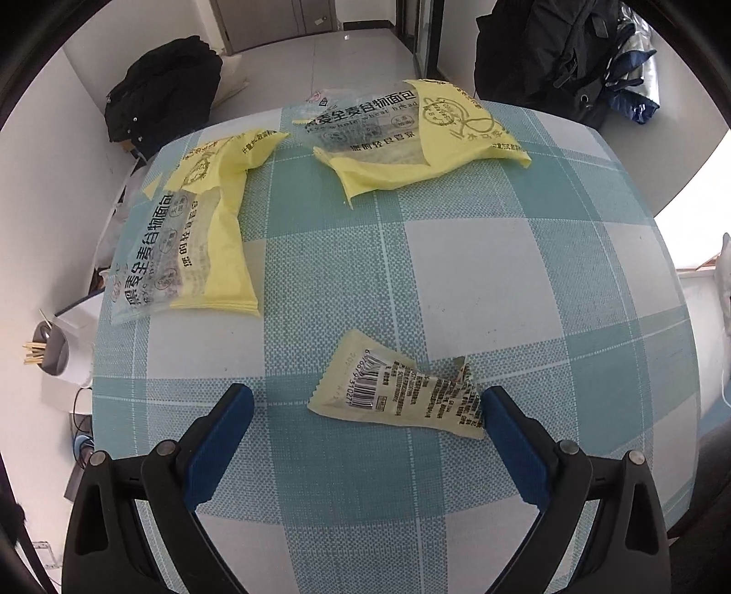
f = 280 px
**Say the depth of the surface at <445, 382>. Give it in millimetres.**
104

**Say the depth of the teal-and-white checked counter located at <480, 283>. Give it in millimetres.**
126

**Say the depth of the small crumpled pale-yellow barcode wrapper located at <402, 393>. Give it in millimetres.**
104

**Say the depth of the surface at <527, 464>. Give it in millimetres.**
66

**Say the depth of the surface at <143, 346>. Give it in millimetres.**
121

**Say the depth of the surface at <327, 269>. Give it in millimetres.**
131

